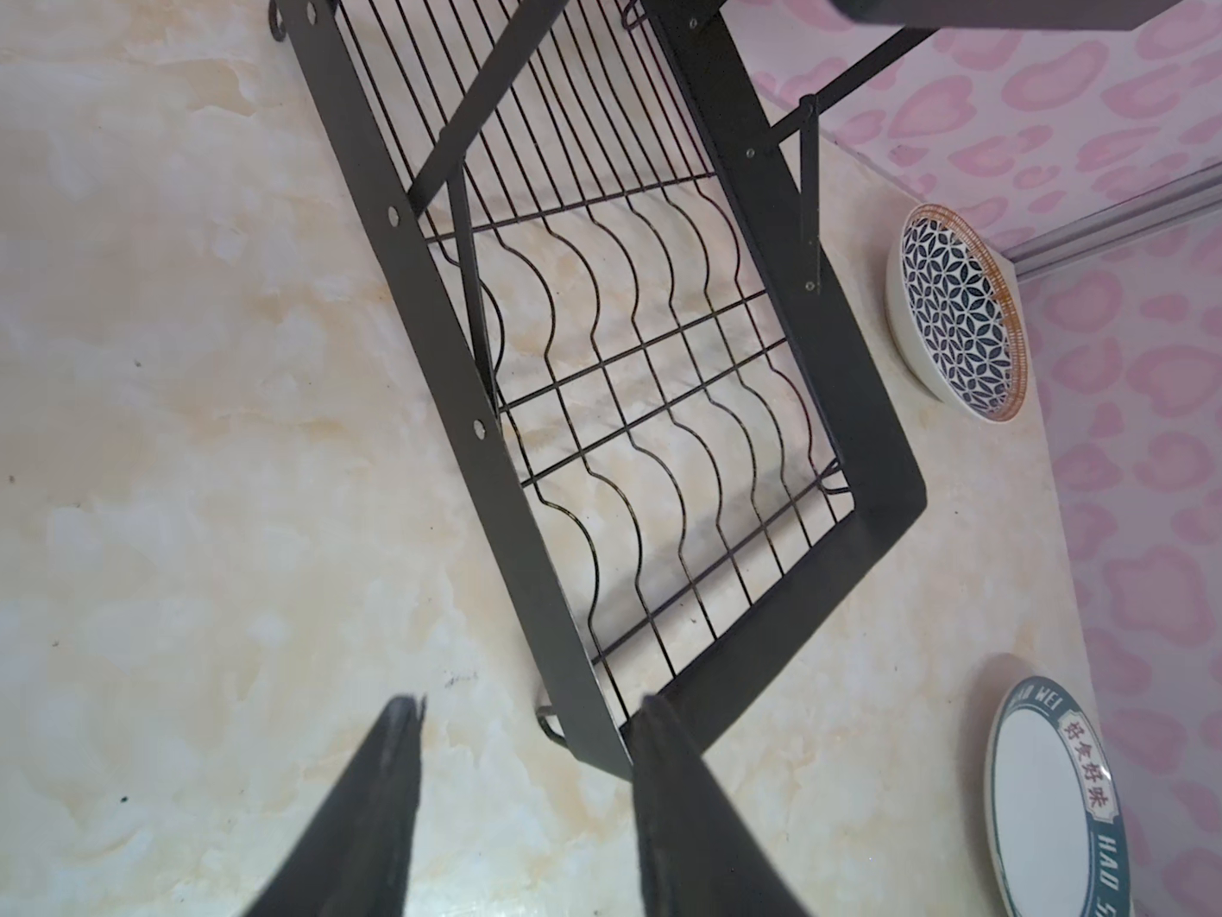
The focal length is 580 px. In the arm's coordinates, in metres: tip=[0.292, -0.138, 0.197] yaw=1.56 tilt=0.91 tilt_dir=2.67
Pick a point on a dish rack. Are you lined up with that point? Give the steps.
Dish rack: at (593, 224)
Where the gripper would land if lowered vertically: (312, 647)
Error right in the image ≈ 0.146 m
Error up in the image ≈ 0.235 m
Image right, in the arm's axes = (cos(yaw), sin(yaw)) = (cos(1.56), sin(1.56)) = (0.011, 1.000)
Image up, in the arm's axes = (-sin(yaw), cos(yaw)) = (-1.000, 0.011)
Move = error right · image right + error up · image up = 0.146 · (0.011, 1.000) + 0.235 · (-1.000, 0.011) = (-0.233, 0.149) m
Target = tip + move = (0.292, -0.138) + (-0.233, 0.149) = (0.059, 0.011) m
Distance to move = √((-0.233)² + 0.149²) = 0.277 m
Lined up (within 0.02 m)? 0.277 ≥ 0.02, so no
